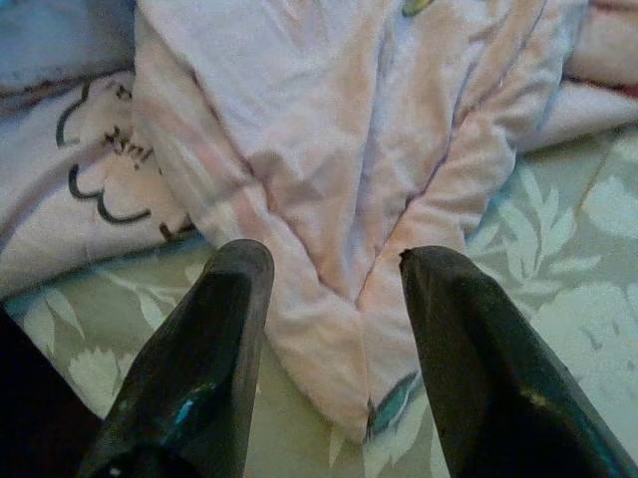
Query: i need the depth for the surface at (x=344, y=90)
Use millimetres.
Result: 199 millimeters
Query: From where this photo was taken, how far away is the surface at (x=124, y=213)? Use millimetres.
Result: 185 millimeters
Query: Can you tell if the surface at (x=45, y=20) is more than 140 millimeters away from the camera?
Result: Yes
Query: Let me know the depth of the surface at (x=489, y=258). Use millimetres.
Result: 209 millimeters
